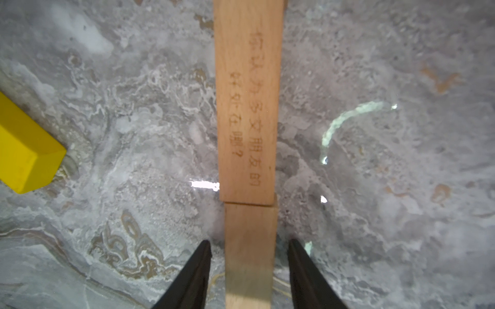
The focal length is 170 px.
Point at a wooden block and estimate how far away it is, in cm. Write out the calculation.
Position in the image: (248, 20)
Endpoints: (216, 102), (278, 102)
Size in pixels = 278 - 216 = 62 px
Real size ≈ 2.4 cm
Depth = focal length * real size / size in pixels = 170 * 2.4 / 62 = 6.6 cm
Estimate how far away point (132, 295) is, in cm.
12.4
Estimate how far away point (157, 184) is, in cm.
9.8
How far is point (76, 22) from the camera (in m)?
0.08
